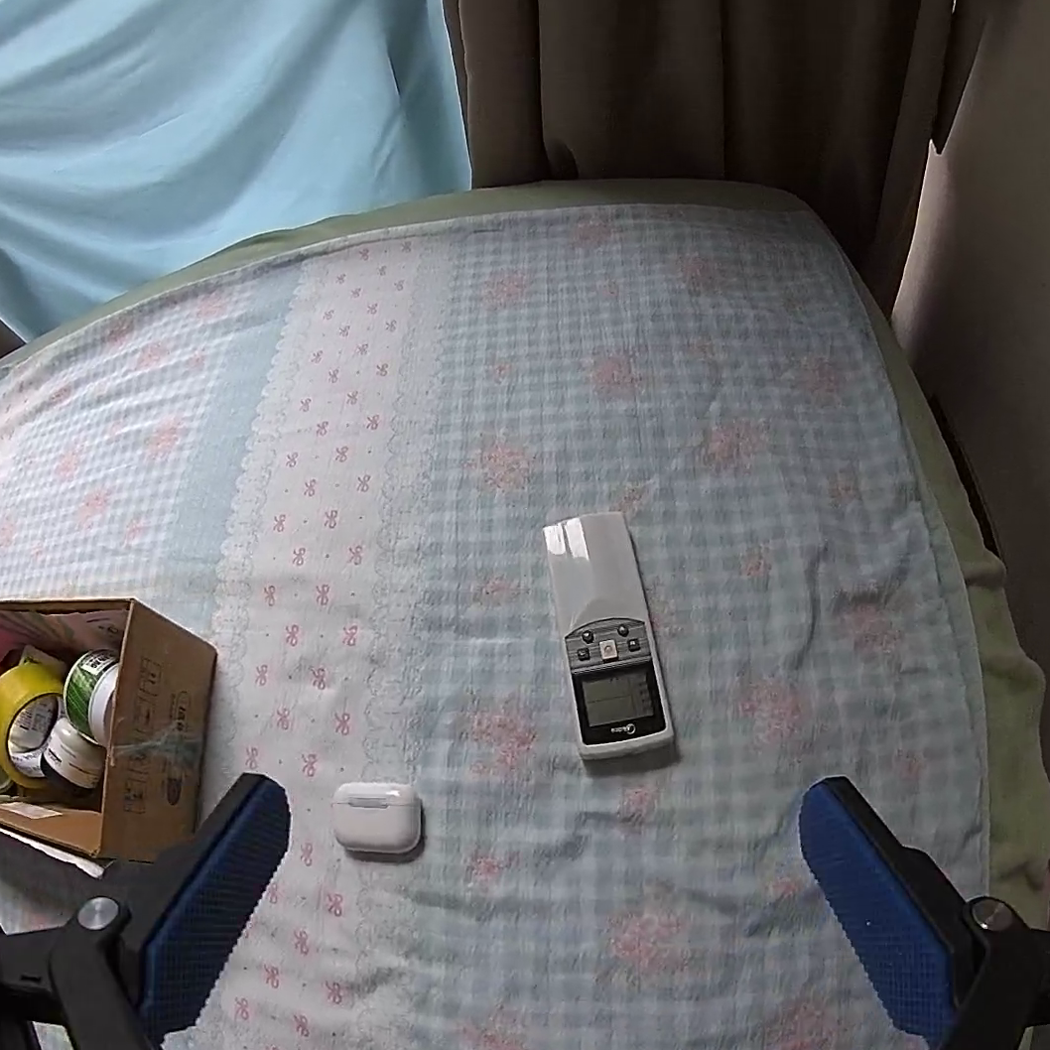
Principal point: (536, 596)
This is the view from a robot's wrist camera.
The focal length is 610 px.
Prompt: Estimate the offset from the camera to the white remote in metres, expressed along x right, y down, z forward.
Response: (0.038, 0.002, 0.375)

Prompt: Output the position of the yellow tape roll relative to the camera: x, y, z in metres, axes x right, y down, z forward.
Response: (-0.397, 0.057, 0.340)

